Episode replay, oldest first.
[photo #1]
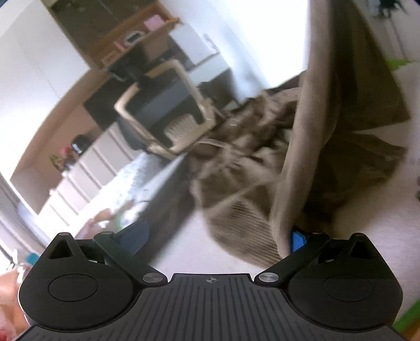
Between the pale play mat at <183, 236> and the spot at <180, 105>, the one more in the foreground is the pale play mat at <183, 236>.
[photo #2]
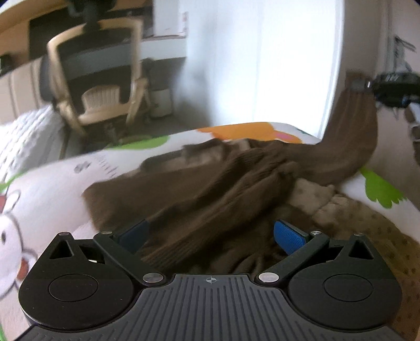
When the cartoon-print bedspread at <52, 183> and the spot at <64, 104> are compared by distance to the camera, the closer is the cartoon-print bedspread at <52, 183>.
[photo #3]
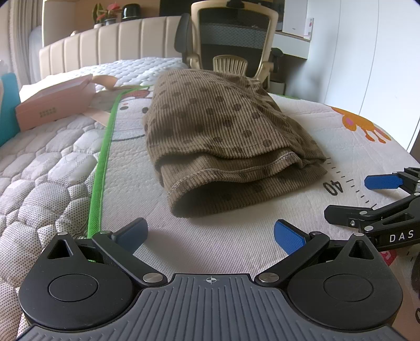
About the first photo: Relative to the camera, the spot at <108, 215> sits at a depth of 0.56 meters.
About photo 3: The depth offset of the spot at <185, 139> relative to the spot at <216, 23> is -0.65 meters.
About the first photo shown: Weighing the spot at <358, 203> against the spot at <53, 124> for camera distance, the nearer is the spot at <358, 203>.
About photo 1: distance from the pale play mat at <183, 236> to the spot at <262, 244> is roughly 0.12 meters
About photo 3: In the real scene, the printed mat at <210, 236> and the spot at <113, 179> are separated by 0.12 meters, point to point.
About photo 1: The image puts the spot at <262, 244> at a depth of 0.16 meters.
